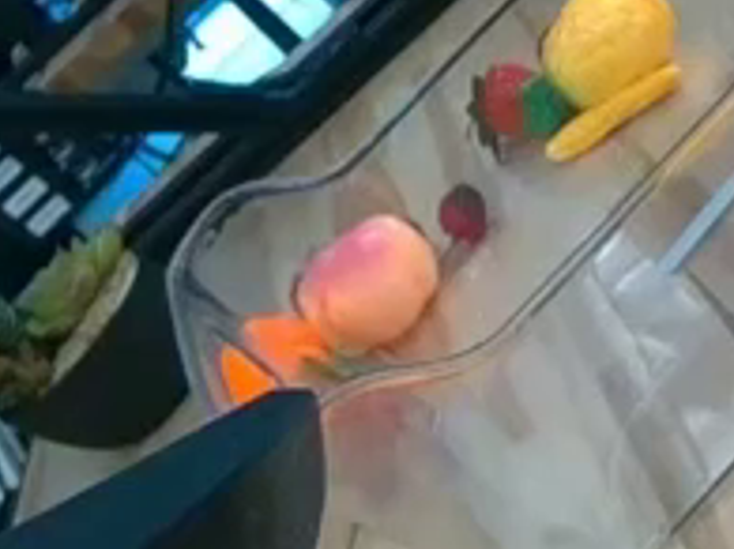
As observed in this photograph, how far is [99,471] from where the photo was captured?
25.93 inches

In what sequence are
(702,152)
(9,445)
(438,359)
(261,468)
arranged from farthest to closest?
(9,445), (438,359), (702,152), (261,468)

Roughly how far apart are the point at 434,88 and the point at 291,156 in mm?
137

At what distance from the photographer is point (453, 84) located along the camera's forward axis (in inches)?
25.80

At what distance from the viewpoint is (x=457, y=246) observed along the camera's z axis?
519 millimetres

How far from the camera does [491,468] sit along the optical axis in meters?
0.398

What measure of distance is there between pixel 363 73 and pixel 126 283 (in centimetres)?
22.5

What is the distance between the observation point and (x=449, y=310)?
489 millimetres

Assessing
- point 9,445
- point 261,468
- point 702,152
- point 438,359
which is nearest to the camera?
point 261,468

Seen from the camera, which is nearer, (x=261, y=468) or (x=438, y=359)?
(x=261, y=468)

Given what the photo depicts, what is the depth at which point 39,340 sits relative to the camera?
62.7 centimetres

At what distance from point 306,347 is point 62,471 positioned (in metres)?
0.262

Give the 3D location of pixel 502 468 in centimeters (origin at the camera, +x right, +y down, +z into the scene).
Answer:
(4.4, 6.1, 39.3)

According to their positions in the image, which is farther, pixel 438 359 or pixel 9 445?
pixel 9 445

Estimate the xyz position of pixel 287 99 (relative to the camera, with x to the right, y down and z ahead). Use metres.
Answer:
(-0.045, -0.109, 0.784)

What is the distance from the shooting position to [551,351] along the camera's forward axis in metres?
0.416

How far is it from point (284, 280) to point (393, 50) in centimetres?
19.5

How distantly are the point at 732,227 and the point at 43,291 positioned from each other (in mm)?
374

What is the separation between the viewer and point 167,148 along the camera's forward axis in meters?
0.841

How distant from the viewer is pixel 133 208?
855 millimetres

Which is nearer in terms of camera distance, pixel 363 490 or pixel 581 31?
pixel 363 490

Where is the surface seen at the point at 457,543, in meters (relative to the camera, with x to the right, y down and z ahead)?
(0.029, 0.083, 0.385)

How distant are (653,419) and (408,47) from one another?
1.486 ft
